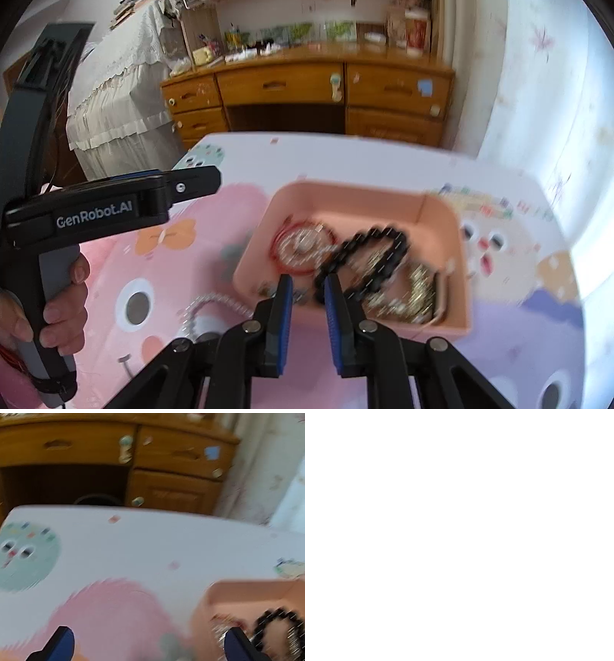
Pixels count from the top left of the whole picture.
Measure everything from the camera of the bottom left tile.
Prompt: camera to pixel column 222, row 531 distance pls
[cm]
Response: That's 35.5 cm.

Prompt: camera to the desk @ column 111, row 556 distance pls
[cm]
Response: That's 27.3 cm.

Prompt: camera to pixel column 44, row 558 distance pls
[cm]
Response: That's 25.2 cm.

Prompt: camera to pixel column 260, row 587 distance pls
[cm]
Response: That's 23.1 cm.

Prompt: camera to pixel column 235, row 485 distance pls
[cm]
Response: That's 73.9 cm.

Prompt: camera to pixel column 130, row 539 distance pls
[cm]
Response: That's 30.2 cm.

